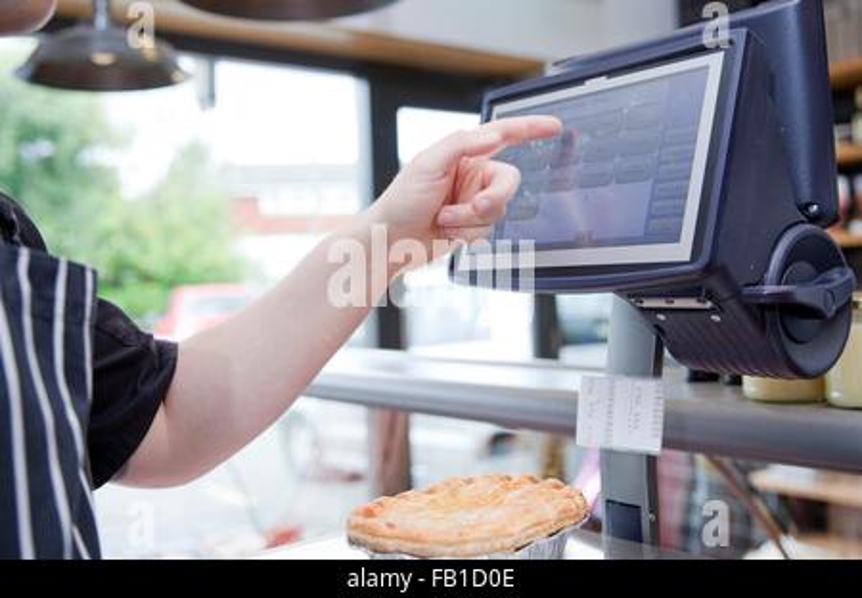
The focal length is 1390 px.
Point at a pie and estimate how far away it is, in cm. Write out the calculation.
Location: (468, 516)
Endpoints: (347, 531), (587, 505)
Span in pixels = √((587 − 347)² + (531 − 505)²) = 241 px
Actual span ≈ 21.1 cm
Depth = focal length × actual span / span in pixels = 1390 × 21.1 / 241 = 121.7 cm
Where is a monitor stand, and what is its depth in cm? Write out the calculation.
Location: (629, 466)
Endpoints: (629, 556), (633, 307)
Span in pixels = √((633 − 629)² + (556 − 307)²) = 249 px
Actual span ≈ 26.0 cm
Depth = focal length × actual span / span in pixels = 1390 × 26.0 / 249 = 145.1 cm
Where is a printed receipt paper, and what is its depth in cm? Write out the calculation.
Location: (621, 414)
Endpoints: (579, 409), (663, 418)
Span in pixels = √((663 − 579)² + (418 − 409)²) = 84 px
Actual span ≈ 8.7 cm
Depth = focal length × actual span / span in pixels = 1390 × 8.7 / 84 = 144.0 cm
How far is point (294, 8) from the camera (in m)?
1.93
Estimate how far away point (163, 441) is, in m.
1.23
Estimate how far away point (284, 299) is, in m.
1.25
